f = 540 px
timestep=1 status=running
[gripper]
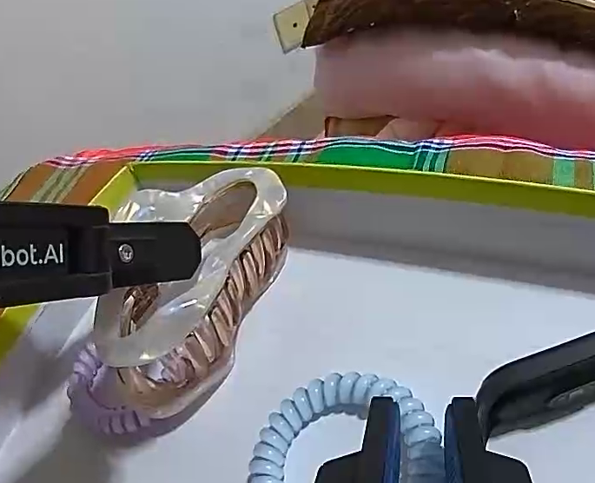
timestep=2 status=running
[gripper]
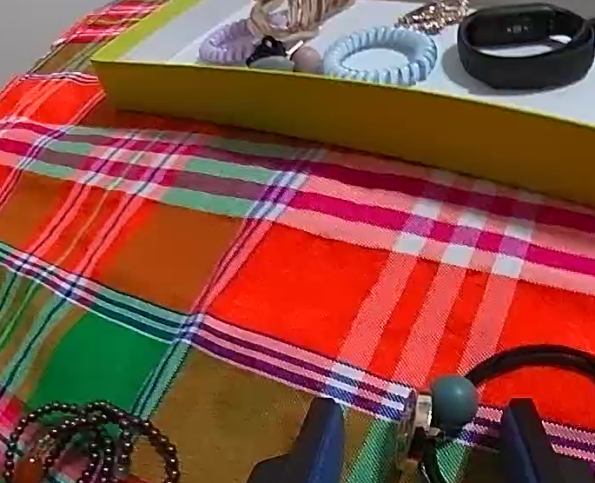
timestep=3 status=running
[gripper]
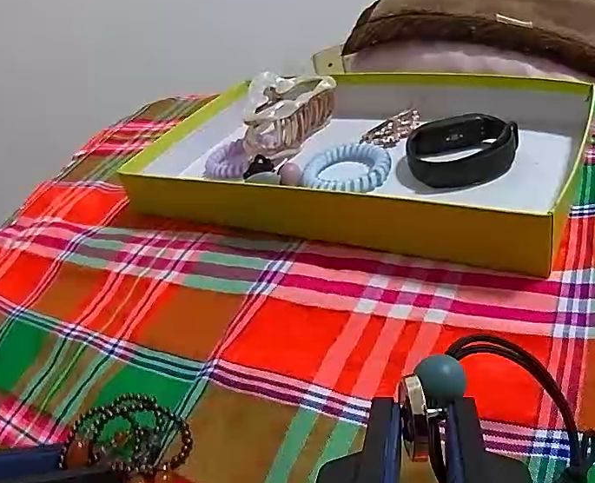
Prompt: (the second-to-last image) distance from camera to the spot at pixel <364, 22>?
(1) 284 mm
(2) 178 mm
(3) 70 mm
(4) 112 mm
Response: (1) 284 mm

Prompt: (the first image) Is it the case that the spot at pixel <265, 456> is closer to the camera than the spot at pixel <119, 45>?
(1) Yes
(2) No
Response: (1) Yes

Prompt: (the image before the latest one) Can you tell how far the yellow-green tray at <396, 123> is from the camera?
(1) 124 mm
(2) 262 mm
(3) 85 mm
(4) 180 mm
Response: (4) 180 mm

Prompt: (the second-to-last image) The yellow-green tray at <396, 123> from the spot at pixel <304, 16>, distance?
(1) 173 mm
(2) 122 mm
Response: (2) 122 mm

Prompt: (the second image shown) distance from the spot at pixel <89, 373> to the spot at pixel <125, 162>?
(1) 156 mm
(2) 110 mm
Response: (2) 110 mm

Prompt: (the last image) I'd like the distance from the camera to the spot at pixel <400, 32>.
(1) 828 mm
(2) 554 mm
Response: (2) 554 mm

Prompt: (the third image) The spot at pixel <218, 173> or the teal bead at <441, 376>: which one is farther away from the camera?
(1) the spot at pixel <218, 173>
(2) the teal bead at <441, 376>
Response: (1) the spot at pixel <218, 173>

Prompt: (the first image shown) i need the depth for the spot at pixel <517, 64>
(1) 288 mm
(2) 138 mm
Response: (1) 288 mm

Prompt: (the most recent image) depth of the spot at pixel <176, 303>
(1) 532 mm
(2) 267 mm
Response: (2) 267 mm

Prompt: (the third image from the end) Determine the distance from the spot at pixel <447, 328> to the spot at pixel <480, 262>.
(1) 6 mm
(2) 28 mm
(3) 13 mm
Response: (2) 28 mm

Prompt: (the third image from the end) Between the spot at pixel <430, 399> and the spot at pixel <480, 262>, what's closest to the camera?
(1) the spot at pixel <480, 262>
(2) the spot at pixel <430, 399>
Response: (2) the spot at pixel <430, 399>

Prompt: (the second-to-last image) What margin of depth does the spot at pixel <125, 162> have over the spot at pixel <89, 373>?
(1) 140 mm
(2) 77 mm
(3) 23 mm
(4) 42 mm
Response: (2) 77 mm

